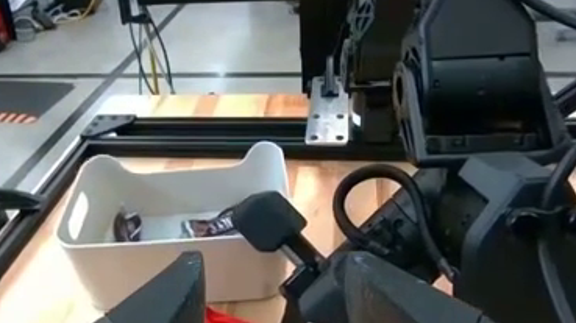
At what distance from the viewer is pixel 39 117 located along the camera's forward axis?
8.513 ft

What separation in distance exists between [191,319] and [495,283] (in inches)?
7.43

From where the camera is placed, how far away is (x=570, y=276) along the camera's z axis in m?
0.238

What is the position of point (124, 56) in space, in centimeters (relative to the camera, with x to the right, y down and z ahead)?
(-109.4, -69.6, 329.4)

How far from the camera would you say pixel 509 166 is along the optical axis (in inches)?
10.07

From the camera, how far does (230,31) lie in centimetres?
347.9

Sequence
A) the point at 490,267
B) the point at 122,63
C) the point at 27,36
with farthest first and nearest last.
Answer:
1. the point at 27,36
2. the point at 122,63
3. the point at 490,267

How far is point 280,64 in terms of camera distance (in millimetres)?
2970

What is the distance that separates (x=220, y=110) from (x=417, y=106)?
0.458 meters

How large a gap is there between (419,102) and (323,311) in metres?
0.128

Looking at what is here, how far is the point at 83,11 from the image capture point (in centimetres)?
392.3

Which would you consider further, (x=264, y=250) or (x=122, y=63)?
(x=122, y=63)

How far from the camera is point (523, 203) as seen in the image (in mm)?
234

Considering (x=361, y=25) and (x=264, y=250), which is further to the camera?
(x=361, y=25)

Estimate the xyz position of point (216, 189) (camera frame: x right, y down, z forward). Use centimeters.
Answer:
(-7.7, 3.0, 53.3)

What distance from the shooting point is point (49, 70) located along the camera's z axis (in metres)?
3.137

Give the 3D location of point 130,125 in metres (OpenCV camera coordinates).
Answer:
(-0.215, -0.049, 0.672)

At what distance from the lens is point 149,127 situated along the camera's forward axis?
26.53 inches

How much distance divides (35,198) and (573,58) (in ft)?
9.649

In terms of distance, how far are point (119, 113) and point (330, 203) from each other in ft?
1.179

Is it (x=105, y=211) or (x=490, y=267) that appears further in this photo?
(x=105, y=211)

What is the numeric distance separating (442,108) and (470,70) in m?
0.024

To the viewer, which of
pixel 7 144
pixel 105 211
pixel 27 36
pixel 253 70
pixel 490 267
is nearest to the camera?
pixel 490 267
